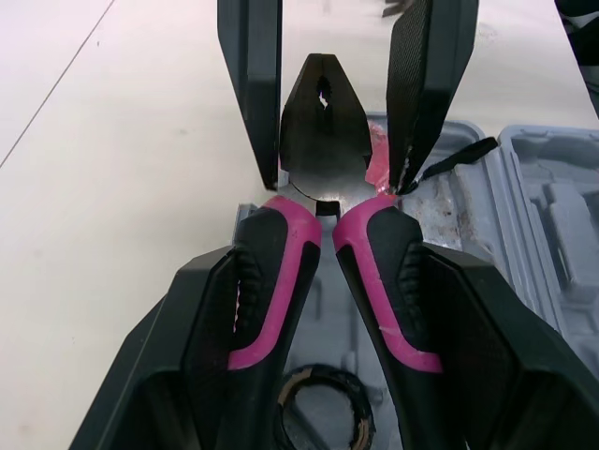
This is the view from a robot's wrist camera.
Pick the farther one: point column 344, row 245 or the pliers at column 323, row 141.
pliers at column 323, row 141

What distance separates point column 385, row 267 from the camera (mm)? Digits only.
77

What's the camera depth reading for point column 540, row 238 (mm)? Digits only.
187

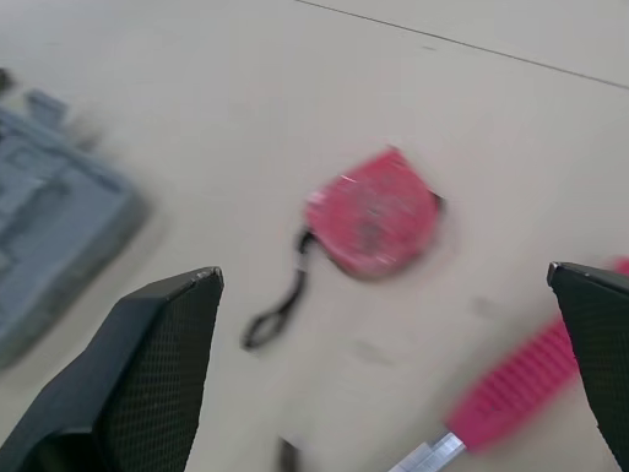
Pick the farther one: the pink tape measure at column 374, row 216 or point column 426, row 466.
pink tape measure at column 374, row 216

What distance separates point column 146, row 446 from the camera (mm)? Digits only.
66

What's the camera depth reading for point column 43, row 269 (mm)? Digits only.
256

